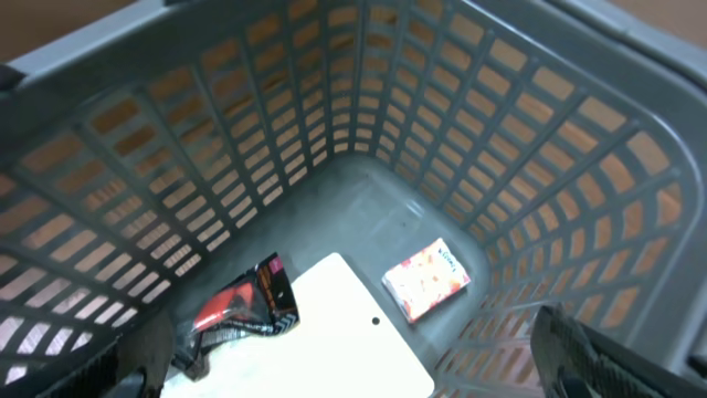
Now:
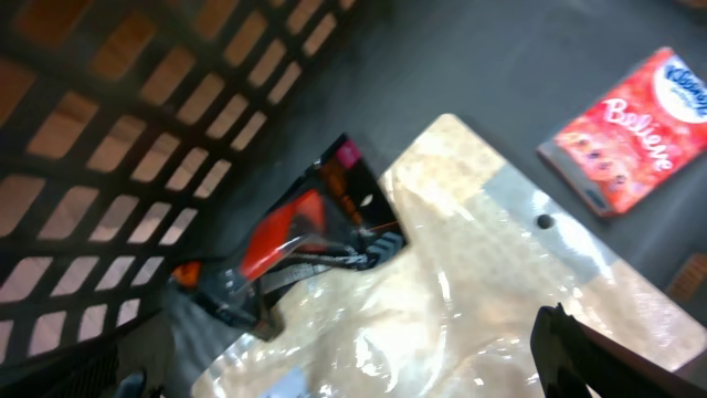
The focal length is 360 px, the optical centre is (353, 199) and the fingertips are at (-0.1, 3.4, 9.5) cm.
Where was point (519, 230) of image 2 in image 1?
[362, 323]
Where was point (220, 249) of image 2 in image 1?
[176, 313]
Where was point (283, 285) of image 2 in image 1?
[215, 342]
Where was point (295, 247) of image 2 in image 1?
[230, 314]
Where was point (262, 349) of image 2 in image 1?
[189, 386]
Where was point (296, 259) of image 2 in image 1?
[229, 324]
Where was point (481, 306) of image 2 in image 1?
[332, 366]
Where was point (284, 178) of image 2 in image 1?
[232, 273]
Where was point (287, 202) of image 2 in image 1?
[231, 287]
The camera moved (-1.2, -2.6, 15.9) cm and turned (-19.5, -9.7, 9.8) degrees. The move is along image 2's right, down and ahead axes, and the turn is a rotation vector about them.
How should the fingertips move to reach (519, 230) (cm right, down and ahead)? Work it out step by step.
Same point in image 1: (362, 323)
Lens distortion: small
Without the rotation = (362, 323) rotated by (19.5, 9.7, -9.8) degrees = (432, 189)
Disparity in x = 432 - 519 = -87 px
Pixels from centre = 432 - 353 = 79 px
Depth = (focal length * move right - pixels from centre * move ahead) / disparity = (360 * (-1.2) - 79 * 15.9) / (-87) = (-432 - 1256.1) / (-87) = -1688.1 / (-87) = 19.4 cm
Right of the camera = (x - centre x) * depth / focal length = (519 - 353) * 19.4 / 360 = 8.9 cm
Down from the camera = (y - centre y) * depth / focal length = (230 - 199) * 19.4 / 360 = 1.7 cm
Offset = (right, down, depth) - fingertips = (8.9, 1.7, 19.4) - (-0.1, 3.4, 9.5) = (9.0, -1.7, 9.9) cm
Would closing now pinch that exact spot? no
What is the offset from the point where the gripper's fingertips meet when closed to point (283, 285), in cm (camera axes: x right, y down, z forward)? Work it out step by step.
Same point in image 1: (215, 342)
Lens distortion: small
Without the rotation = (215, 342) rotated by (19.5, 9.7, -9.8) degrees = (302, 223)
Disparity in y = 223 - 285 = -62 px
Pixels from centre = 223 - 199 = 24 px
Depth = (focal length * move down - pixels from centre * move ahead) / disparity = (360 * (-2.6) - 24 * 15.9) / (-62) = (-936 - 381.6) / (-62) = -1317.6 / (-62) = 21.3 cm
Right of the camera = (x - centre x) * depth / focal length = (283 - 353) * 21.3 / 360 = -4.1 cm
Down from the camera = (y - centre y) * depth / focal length = (285 - 199) * 21.3 / 360 = 5.1 cm
Offset = (right, down, depth) - fingertips = (-4.1, 5.1, 21.3) - (-0.1, 3.4, 9.5) = (-4.0, 1.7, 11.8) cm
Would closing now pinch that exact spot? no
